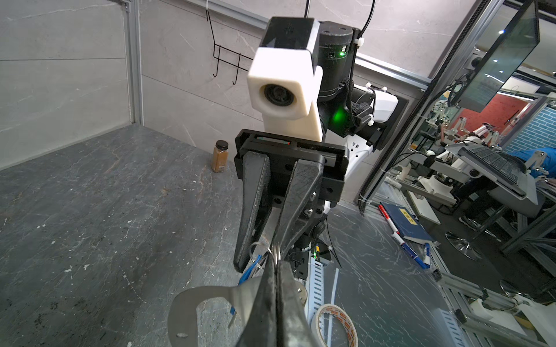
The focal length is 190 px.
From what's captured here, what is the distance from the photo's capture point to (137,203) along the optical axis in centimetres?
51.3

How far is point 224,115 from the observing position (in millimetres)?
793

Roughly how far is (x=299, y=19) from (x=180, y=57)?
2.582ft

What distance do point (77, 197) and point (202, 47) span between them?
0.56m

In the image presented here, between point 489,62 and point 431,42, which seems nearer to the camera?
point 489,62

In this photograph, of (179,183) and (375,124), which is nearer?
(375,124)

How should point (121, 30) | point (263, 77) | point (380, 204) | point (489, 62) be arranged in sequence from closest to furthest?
point (263, 77), point (489, 62), point (121, 30), point (380, 204)

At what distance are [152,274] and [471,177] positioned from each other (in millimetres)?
938

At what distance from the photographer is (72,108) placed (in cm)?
60.9

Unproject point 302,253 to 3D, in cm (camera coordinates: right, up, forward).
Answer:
(6.7, -22.8, 53.4)

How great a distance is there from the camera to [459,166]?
2.154ft

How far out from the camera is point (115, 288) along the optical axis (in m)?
0.36

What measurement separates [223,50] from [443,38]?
0.68m

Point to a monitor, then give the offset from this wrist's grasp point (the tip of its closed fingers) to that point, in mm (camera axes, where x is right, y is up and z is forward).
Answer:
(505, 54), offset (542, 294, 365)

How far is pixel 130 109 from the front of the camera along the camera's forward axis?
2.661 feet

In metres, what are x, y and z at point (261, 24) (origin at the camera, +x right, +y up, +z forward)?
(-0.050, 0.407, 0.605)

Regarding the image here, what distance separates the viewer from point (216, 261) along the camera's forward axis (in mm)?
456

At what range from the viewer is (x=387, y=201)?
0.92m
